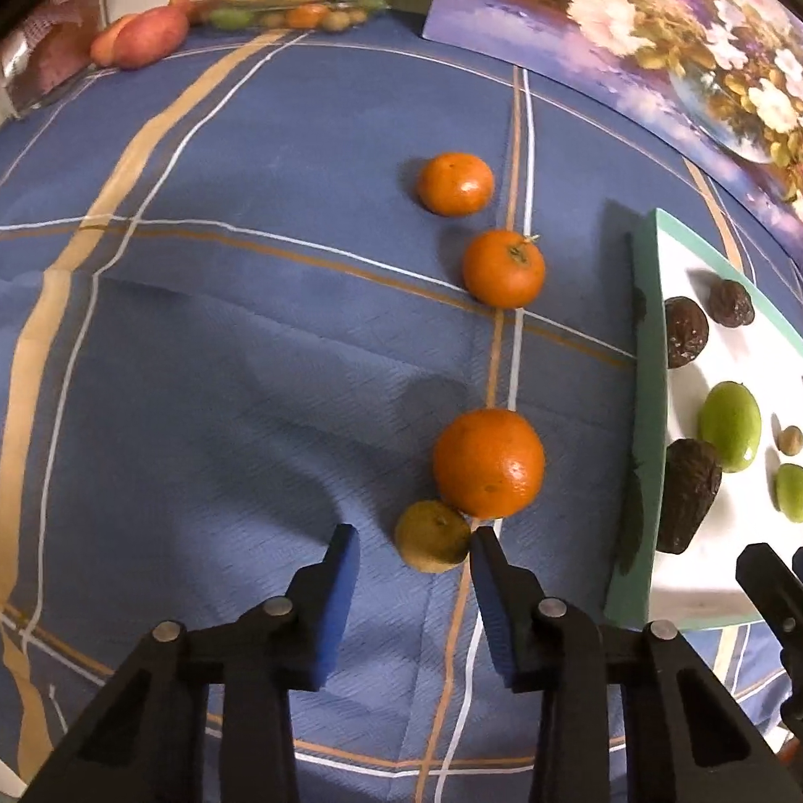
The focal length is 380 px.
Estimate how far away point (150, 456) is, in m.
0.124
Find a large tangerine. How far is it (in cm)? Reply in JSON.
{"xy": [488, 464], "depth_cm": 11.8}
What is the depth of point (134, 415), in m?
0.125
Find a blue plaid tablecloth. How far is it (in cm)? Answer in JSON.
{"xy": [188, 383], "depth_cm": 13.1}
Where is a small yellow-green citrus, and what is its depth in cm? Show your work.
Location: (431, 536)
Opposite edges: (412, 567), (451, 509)
Size in the image = sqrt((451 - 412)**2 + (567 - 509)**2) = 70 px
Physical size ~ 2.4 cm
Distance = focal length * physical size / size in the image = 380 * 2.4 / 70 = 13.0 cm
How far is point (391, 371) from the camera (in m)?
0.148
